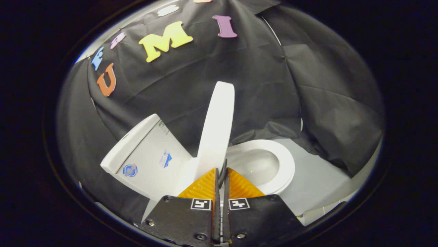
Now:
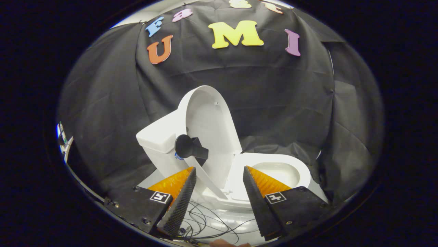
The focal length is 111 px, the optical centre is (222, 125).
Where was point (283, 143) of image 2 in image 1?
[258, 126]
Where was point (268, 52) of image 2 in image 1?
[200, 45]
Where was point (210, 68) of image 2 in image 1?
[153, 81]
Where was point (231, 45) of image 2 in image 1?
[163, 52]
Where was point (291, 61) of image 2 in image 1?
[228, 44]
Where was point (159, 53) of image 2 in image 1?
[108, 84]
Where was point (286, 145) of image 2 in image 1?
[263, 126]
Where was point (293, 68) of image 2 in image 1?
[234, 50]
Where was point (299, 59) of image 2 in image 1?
[237, 39]
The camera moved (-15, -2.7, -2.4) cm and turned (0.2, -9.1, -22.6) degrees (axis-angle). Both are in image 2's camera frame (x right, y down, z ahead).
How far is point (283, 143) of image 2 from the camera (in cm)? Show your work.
Same point in image 1: (258, 126)
Lens distortion: too large to triangulate
Estimated depth ≈ 103.2 cm
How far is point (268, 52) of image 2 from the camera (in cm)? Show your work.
Same point in image 1: (200, 45)
Lens distortion: too large to triangulate
Estimated depth ≈ 60.4 cm
